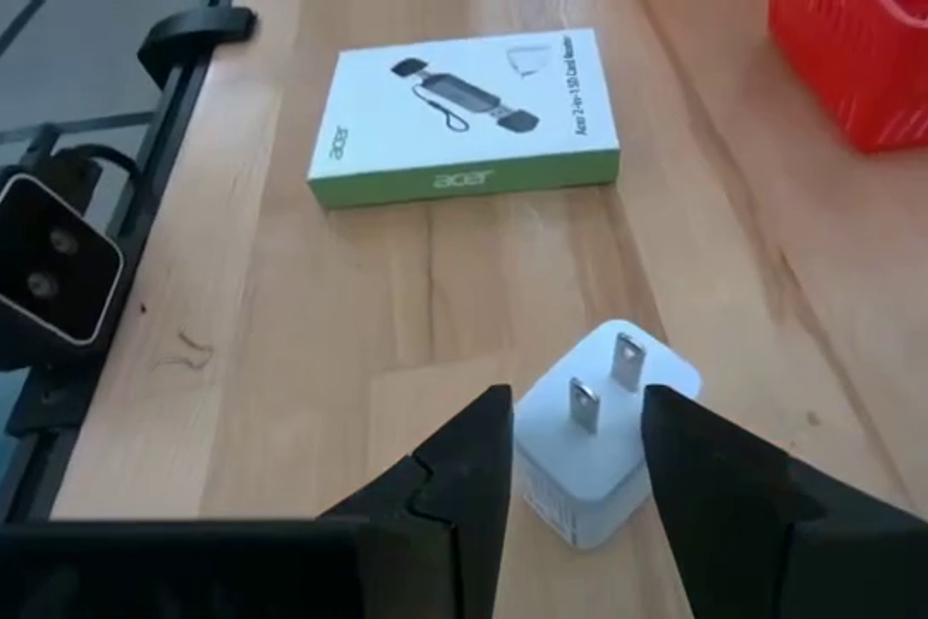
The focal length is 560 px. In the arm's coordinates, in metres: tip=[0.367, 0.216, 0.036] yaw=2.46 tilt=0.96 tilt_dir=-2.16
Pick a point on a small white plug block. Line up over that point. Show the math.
Small white plug block: pixel (598, 432)
Spot straight below the gripper: (577, 412)
Gap right in the picture ≈ 0.003 m
Gap up in the picture ≈ -0.002 m
Picture right, in the arm's axes = (cos(yaw), sin(yaw)) = (cos(2.46), sin(2.46)) = (-0.777, 0.630)
Picture up, in the arm's axes = (-sin(yaw), cos(yaw)) = (-0.630, -0.777)
Move = gap right × picture right + gap up × picture up = 0.003 × (-0.777, 0.630) + (-0.002) × (-0.630, -0.777) = (-0.001, 0.003) m
Target = tip + move = (0.367, 0.216) + (-0.001, 0.003) = (0.366, 0.219) m
Length of the move = √((-0.001)² + 0.003²) = 0.003 m
Lined up already (within 0.02 m)? 0.003 < 0.02, so yes
